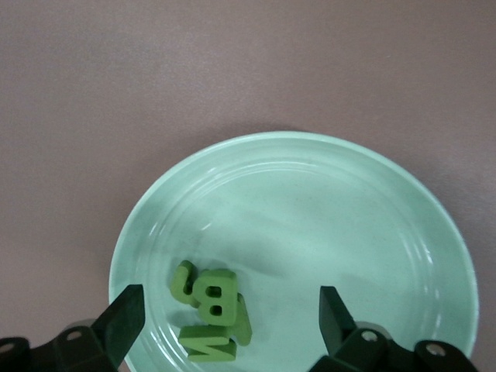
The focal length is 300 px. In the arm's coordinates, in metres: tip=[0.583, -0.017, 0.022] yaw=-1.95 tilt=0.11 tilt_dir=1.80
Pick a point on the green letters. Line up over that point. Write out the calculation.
Green letters: at (211, 309)
Going straight down, the gripper lands at: (234, 294)
Gap right in the image ≈ -0.015 m
Gap up in the image ≈ -0.011 m
Image right, in the arm's axes = (cos(yaw), sin(yaw)) = (cos(-1.95), sin(-1.95)) = (-0.370, -0.929)
Image up, in the arm's axes = (-sin(yaw), cos(yaw)) = (0.929, -0.370)
Move = gap right * image right + gap up * image up = -0.015 * (-0.370, -0.929) + (-0.011) * (0.929, -0.370) = (-0.005, 0.018) m
Goal = tip + move = (0.583, -0.017) + (-0.005, 0.018) = (0.578, 0.001) m
Length of the move = sqrt((-0.005)^2 + 0.018^2) = 0.019 m
Lined up before moving (within 0.02 m)? 0.019 < 0.02, so yes
